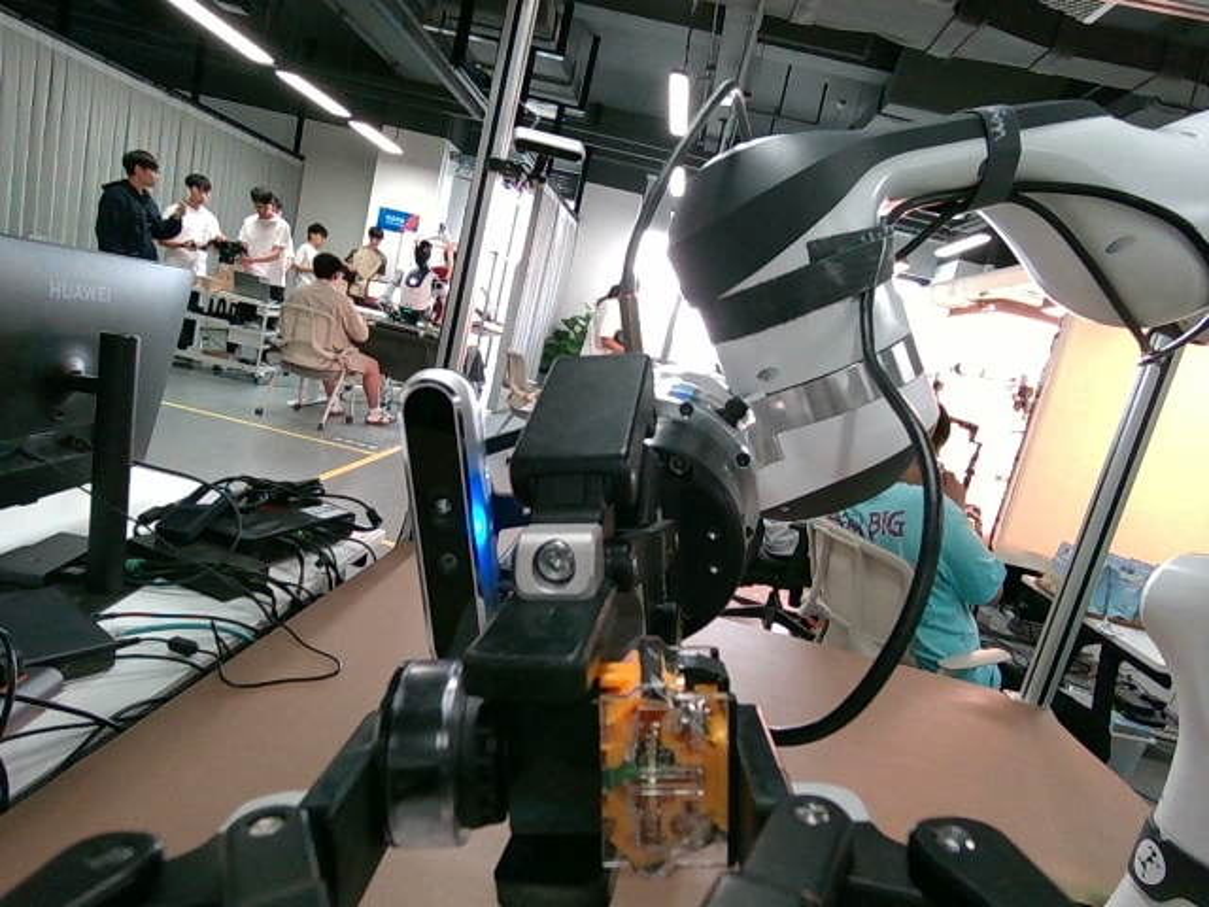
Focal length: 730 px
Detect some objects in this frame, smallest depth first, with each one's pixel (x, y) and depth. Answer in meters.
- black computer monitor: [87, 341]; 0.929 m
- black power adapter: [191, 516]; 1.113 m

